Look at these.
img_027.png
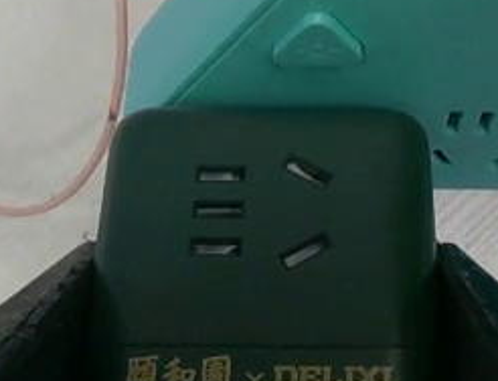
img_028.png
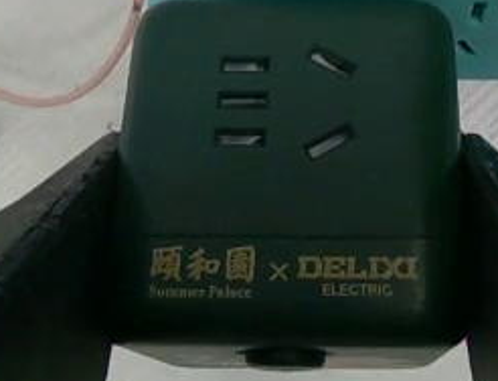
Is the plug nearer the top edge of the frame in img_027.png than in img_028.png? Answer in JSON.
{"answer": "no"}

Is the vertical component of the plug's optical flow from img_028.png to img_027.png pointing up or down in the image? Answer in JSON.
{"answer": "down"}

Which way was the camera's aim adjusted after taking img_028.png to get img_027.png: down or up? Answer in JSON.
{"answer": "up"}

